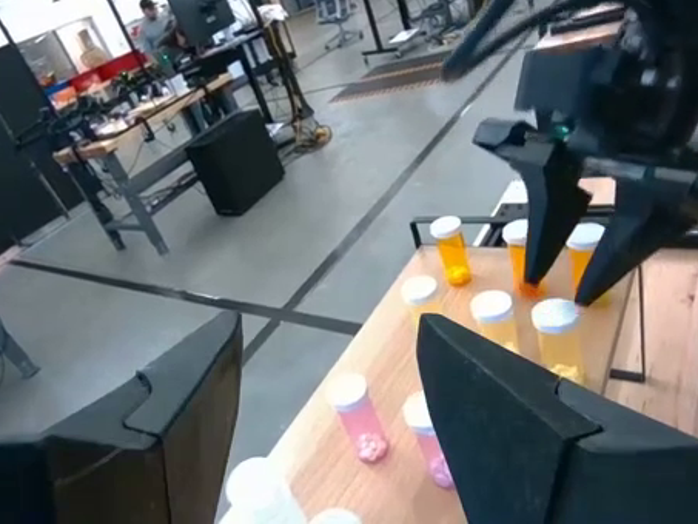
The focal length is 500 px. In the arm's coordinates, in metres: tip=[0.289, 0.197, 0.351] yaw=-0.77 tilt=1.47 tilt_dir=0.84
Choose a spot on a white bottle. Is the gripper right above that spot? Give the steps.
White bottle: at (258, 492)
Spot straight below the gripper: below the picture
Offset right in the picture ≈ -0.094 m
Offset up in the picture ≈ 0.100 m
Picture right, in the arm's axes = (cos(yaw), sin(yaw)) = (cos(-0.77), sin(-0.77)) = (0.718, -0.696)
Picture up, in the arm's axes = (-sin(yaw), cos(yaw)) = (0.696, 0.718)
Move = offset right * picture right + offset up * picture up = -0.094 * (0.718, -0.696) + 0.100 * (0.696, 0.718) = (0.002, 0.137) m
Target = tip + move = (0.289, 0.197) + (0.002, 0.137) = (0.291, 0.334) m
Distance to move = sqrt(0.002^2 + 0.137^2) = 0.137 m
Lined up (within 0.02 m)? 0.137 >= 0.02, so no
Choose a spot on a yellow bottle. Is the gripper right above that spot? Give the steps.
Yellow bottle: at (447, 225)
Spot straight below the gripper: below the picture
Offset right in the picture ≈ 0.076 m
Offset up in the picture ≈ 0.313 m
Picture right, in the arm's axes = (cos(yaw), sin(yaw)) = (cos(-0.77), sin(-0.77)) = (0.718, -0.696)
Picture up, in the arm's axes = (-sin(yaw), cos(yaw)) = (0.696, 0.718)
Move = offset right * picture right + offset up * picture up = 0.076 * (0.718, -0.696) + 0.313 * (0.696, 0.718) = (0.272, 0.172) m
Target = tip + move = (0.289, 0.197) + (0.272, 0.172) = (0.561, 0.369) m
Distance to move = sqrt(0.272^2 + 0.172^2) = 0.322 m
Lined up (within 0.02 m)? 0.322 >= 0.02, so no
